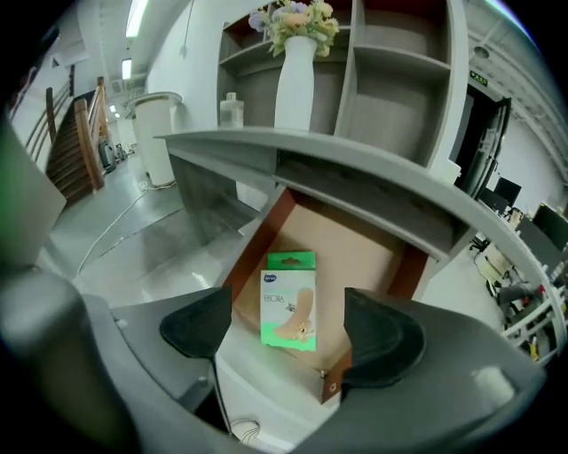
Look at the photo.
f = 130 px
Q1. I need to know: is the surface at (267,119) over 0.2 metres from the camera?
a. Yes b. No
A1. a

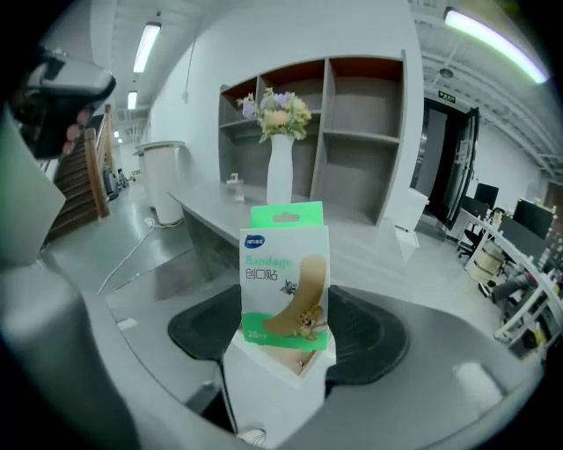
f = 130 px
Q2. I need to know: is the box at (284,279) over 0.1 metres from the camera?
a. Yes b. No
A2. b

